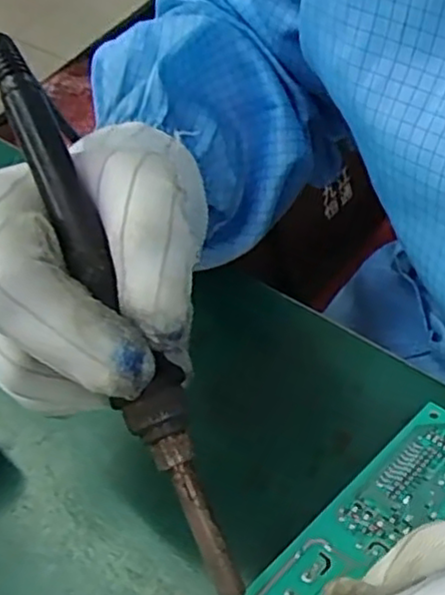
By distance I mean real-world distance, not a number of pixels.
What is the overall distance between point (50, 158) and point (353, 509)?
14.9 centimetres

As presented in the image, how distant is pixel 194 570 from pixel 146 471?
52 millimetres

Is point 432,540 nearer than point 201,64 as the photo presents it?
Yes

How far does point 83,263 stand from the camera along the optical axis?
0.214 meters

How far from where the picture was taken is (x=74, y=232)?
8.58 inches

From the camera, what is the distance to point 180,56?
0.313 meters

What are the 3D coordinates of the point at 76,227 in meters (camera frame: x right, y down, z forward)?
(-0.043, -0.020, 0.219)

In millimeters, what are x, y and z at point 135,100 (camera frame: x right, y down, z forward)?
(-35, -81, 304)

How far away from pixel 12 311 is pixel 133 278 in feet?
0.111

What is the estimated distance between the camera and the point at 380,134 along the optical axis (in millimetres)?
240

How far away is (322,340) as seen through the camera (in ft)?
1.030

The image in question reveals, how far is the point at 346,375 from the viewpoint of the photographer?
0.298 m

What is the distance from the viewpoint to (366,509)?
23.0cm

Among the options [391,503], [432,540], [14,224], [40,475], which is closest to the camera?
[432,540]

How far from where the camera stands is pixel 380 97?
238 millimetres

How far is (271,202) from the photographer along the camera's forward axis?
0.339 m

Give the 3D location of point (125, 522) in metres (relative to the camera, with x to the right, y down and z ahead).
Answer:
(-0.039, 0.090, 0.277)

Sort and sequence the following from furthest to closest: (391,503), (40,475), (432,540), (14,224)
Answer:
(40,475) > (391,503) > (14,224) > (432,540)

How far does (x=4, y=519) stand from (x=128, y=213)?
15.5 cm

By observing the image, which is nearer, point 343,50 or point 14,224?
point 14,224

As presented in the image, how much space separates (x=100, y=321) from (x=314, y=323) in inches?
5.74

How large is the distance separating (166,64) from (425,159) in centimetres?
13.0
